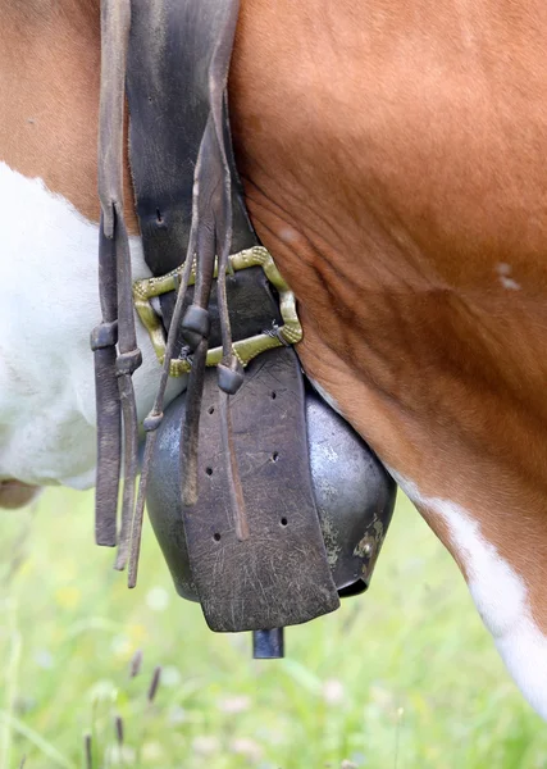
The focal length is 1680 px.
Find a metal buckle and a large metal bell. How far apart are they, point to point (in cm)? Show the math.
Metal buckle: pixel (238, 346), depth ~ 129.0 cm
Large metal bell: pixel (332, 483), depth ~ 129.9 cm
Offset across the image ~ 12.8 cm
Depth offset = 129.9 - 129.0 = 0.9 cm
Straight-line distance = sqrt(offset across the image**2 + depth offset**2) = sqrt(12.8**2 + 0.9**2) = 12.8 cm
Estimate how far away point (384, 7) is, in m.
1.163
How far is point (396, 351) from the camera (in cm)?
127.5
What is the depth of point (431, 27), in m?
1.155
